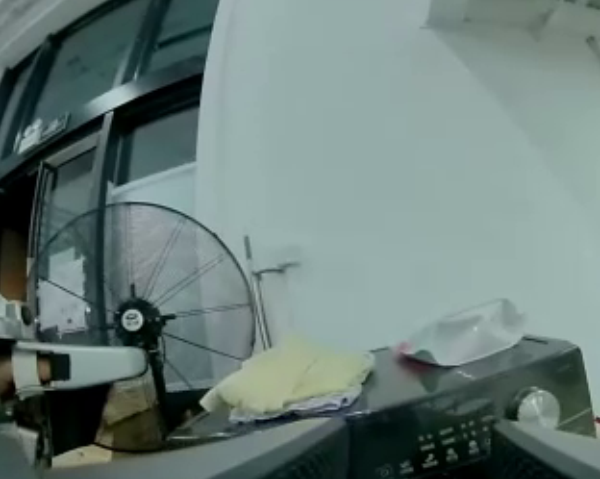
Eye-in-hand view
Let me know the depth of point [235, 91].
~56.7 inches

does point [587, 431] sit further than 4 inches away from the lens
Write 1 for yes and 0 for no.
1

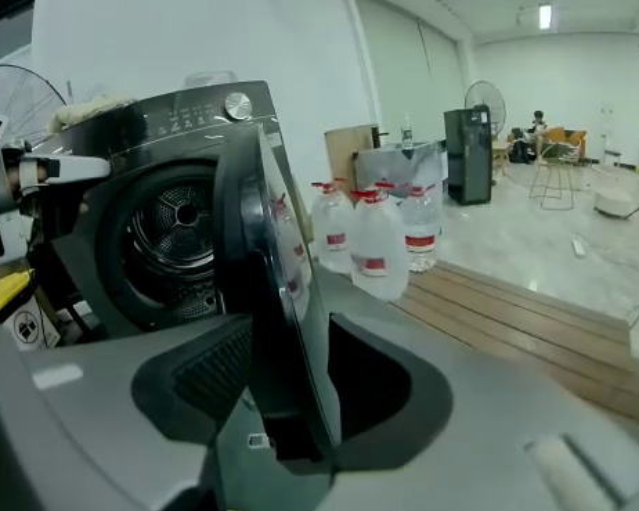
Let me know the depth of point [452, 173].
~85.8 inches

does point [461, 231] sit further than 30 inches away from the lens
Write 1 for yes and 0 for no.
1

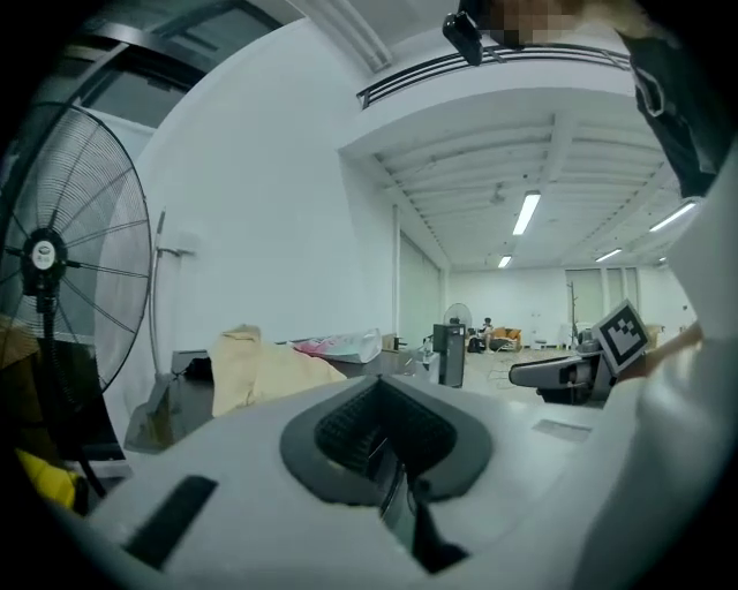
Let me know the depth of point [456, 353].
~98.3 inches

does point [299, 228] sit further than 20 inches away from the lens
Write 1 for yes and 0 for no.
1

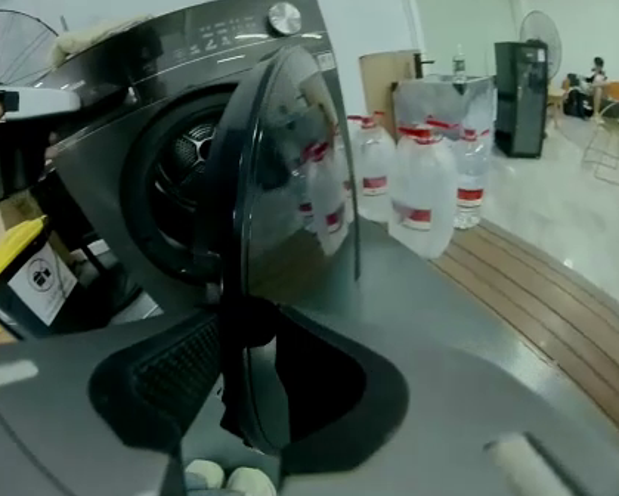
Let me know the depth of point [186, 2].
~20.0 inches

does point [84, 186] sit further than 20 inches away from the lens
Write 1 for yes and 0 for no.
0

